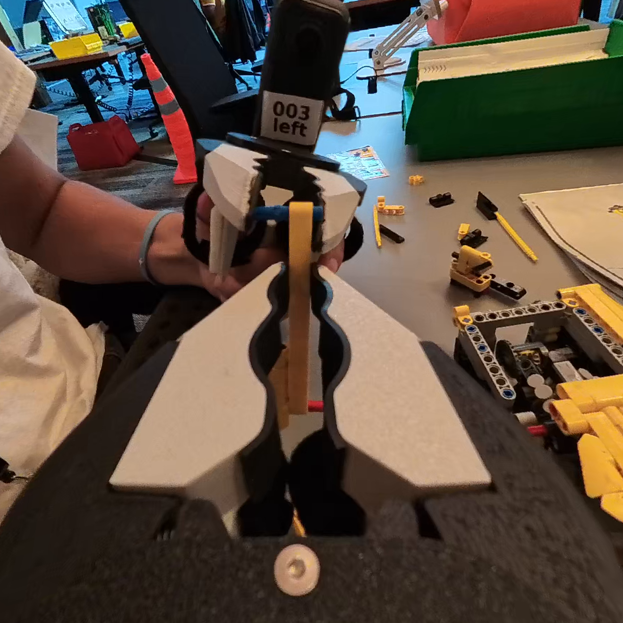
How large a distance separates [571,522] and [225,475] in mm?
55

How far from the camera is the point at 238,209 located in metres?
0.127

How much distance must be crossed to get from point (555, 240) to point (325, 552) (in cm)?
38.0

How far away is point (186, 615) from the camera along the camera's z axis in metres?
0.046

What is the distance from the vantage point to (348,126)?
68.3cm

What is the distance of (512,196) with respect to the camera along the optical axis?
426mm

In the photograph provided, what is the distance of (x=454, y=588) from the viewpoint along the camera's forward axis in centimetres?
4.9

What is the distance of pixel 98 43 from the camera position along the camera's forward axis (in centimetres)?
277.9

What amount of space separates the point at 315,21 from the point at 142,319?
0.599 m

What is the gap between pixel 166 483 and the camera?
6.4 centimetres

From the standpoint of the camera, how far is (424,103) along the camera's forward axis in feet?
1.524

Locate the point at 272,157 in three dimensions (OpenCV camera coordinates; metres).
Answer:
(-0.023, -0.090, 0.220)

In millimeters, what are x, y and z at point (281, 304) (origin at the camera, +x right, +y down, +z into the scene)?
(-11, -3, 127)

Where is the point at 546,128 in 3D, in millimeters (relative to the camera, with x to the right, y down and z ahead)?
(288, -227, 473)

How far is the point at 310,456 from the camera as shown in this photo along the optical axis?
22.0 centimetres

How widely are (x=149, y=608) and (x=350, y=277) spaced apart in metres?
0.323
